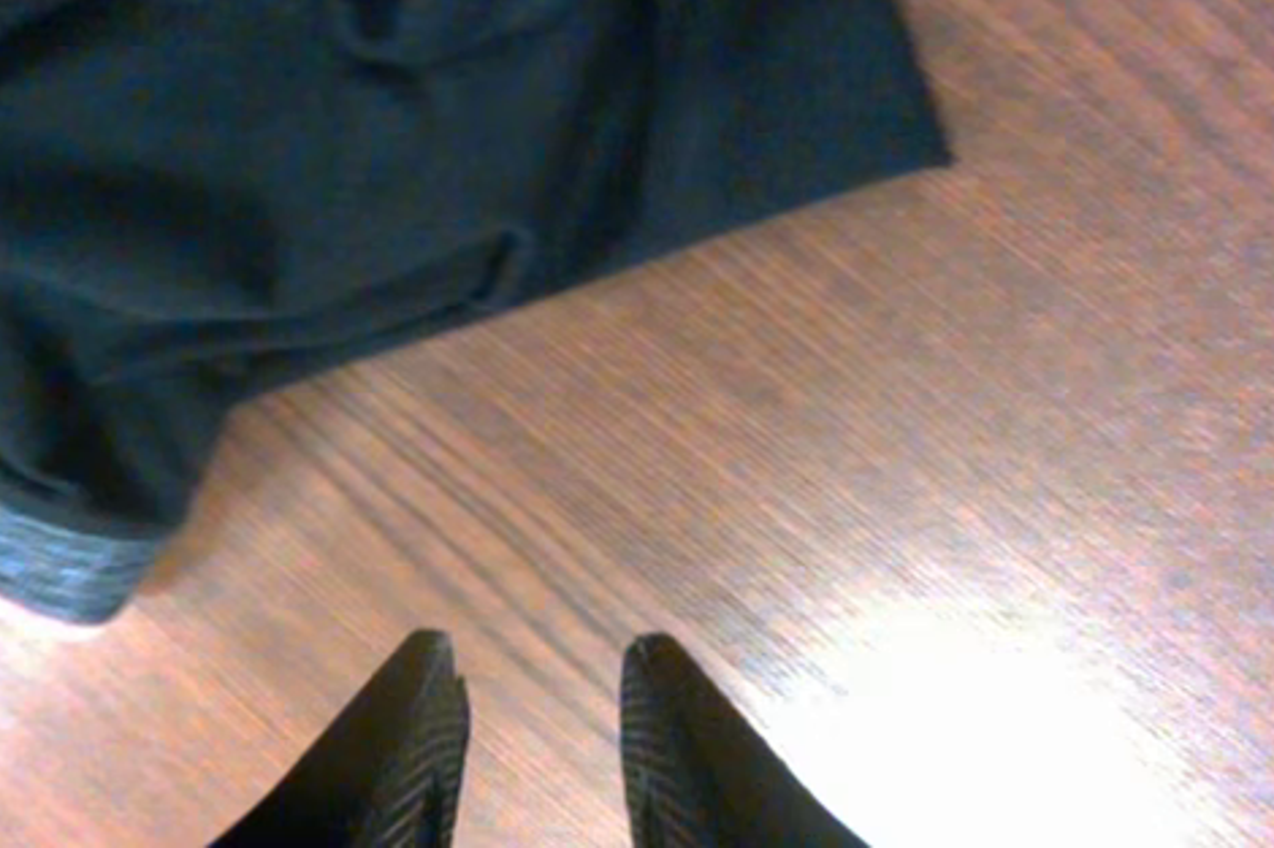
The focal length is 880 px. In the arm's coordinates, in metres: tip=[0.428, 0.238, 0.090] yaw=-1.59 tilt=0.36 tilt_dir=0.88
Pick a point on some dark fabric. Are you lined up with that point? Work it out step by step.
Dark fabric: at (210, 128)
Spot straight below the gripper: (668, 433)
Error right in the picture ≈ -0.099 m
Error up in the picture ≈ 0.063 m
Picture right, in the arm's axes = (cos(yaw), sin(yaw)) = (cos(-1.59), sin(-1.59)) = (-0.019, -1.000)
Picture up, in the arm's axes = (-sin(yaw), cos(yaw)) = (1.000, -0.019)
Move = error right × picture right + error up × picture up = -0.099 × (-0.019, -1.000) + 0.063 × (1.000, -0.019) = (0.065, 0.098) m
Goal = tip + move = (0.428, 0.238) + (0.065, 0.098) = (0.493, 0.336) m
Length of the move = √(0.065² + 0.098²) = 0.118 m
Lined up (within 0.02 m)? 0.118 ≥ 0.02, so no
